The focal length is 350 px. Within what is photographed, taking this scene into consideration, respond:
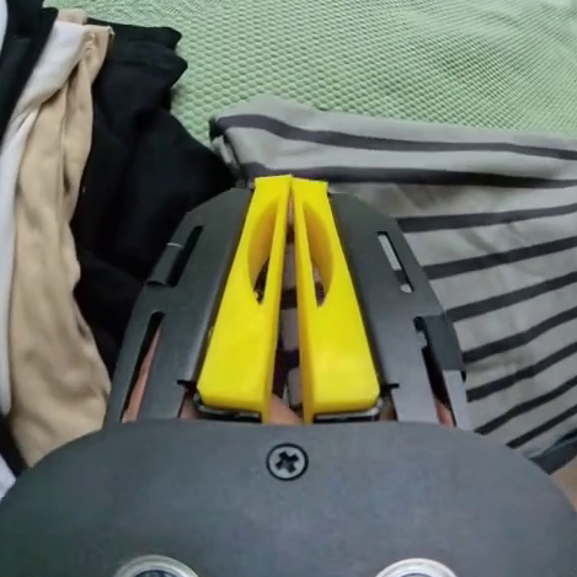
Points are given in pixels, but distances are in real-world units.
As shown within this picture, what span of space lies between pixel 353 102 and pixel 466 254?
15.5 centimetres

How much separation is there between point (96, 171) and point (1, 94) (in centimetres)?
6.7

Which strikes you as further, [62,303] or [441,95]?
[441,95]

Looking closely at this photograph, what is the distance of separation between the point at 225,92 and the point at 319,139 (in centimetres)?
8.0

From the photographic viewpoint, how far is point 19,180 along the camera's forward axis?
0.13 metres

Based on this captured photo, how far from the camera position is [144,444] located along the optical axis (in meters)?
0.06

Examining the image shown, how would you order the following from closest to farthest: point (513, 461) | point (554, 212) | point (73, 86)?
point (513, 461) → point (73, 86) → point (554, 212)

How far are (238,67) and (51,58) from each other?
0.14 m

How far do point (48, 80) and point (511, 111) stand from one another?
1.402ft

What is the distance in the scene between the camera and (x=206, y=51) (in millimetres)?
216

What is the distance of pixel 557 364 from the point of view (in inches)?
11.48

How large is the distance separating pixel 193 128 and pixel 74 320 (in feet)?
0.49

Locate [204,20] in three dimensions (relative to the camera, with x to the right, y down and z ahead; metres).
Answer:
(-0.071, -0.212, 0.217)

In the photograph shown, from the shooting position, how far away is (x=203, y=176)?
0.20 metres

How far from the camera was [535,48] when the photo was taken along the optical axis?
0.32 meters

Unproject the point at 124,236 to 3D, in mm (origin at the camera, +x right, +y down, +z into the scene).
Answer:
(-93, -26, 182)

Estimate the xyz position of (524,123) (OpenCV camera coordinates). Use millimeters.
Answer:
(272, -170, 304)

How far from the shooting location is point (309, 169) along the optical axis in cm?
19.9

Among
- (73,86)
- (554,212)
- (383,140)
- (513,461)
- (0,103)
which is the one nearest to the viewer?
(513,461)

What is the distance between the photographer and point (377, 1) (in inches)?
10.25

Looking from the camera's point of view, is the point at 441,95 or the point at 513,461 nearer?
the point at 513,461

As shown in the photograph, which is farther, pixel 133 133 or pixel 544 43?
pixel 544 43

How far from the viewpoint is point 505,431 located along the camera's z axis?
0.910 ft
